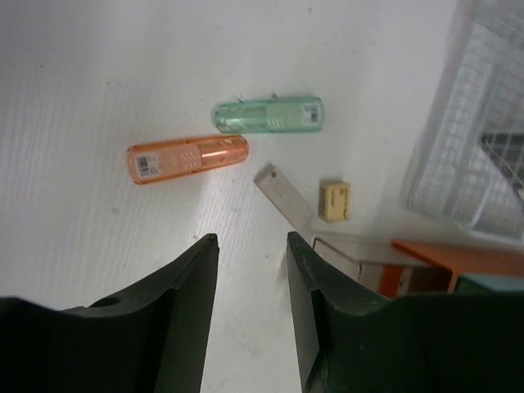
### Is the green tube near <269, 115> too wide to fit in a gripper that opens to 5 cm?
No.

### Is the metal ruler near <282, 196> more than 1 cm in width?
Yes.

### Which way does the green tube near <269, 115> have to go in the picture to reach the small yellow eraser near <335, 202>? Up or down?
down

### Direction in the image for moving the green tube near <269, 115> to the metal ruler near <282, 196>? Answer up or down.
down

